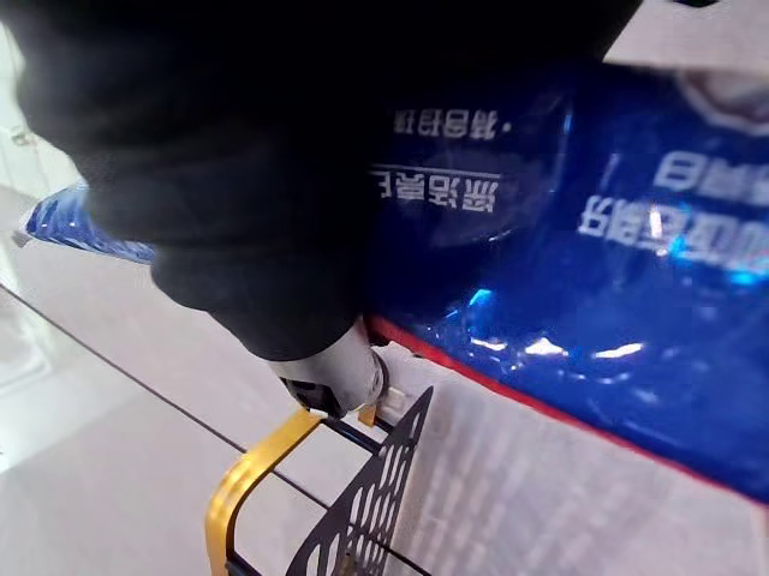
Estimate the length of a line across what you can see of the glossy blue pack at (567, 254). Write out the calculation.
Real span ≈ 6.4 cm
Endpoints: (567, 66), (567, 417)
Span in the image = 417 − 66 = 351 px
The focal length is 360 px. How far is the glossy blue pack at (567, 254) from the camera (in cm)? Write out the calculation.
Depth = focal length × real span / span in the image = 360 × 6.4 / 351 = 6.6 cm
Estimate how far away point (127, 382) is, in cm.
45.6
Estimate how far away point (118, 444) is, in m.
0.48
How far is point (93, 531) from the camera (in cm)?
46.5
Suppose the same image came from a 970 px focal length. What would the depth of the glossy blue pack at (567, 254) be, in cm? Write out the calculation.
Depth = focal length × real span / span in the image = 970 × 6.4 / 351 = 17.7 cm
